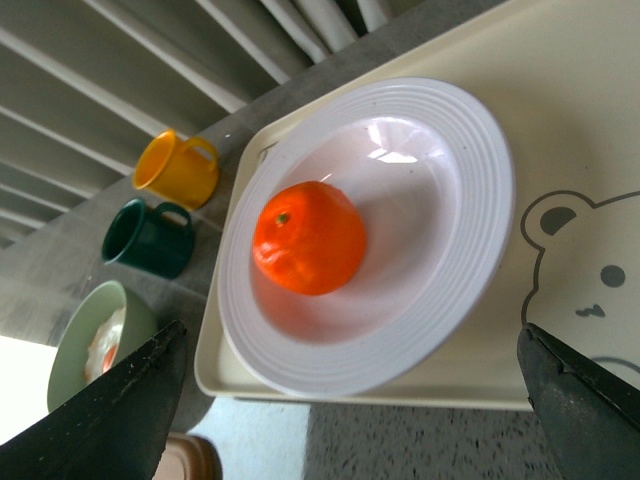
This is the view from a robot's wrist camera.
Do you know how far the fingertips are from the orange at (310,237)? Use centimeters. No need to be exact.
Answer: 14
